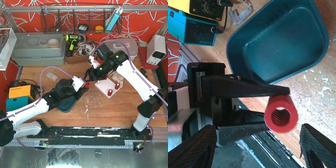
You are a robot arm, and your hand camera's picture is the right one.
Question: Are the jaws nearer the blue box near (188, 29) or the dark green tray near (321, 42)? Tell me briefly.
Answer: The dark green tray, it's closer.

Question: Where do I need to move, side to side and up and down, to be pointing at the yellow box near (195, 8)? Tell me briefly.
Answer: Just 18.6 centimetres left and 8.9 centimetres up.

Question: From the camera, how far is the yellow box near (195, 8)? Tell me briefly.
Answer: Depth: 38.5 centimetres.

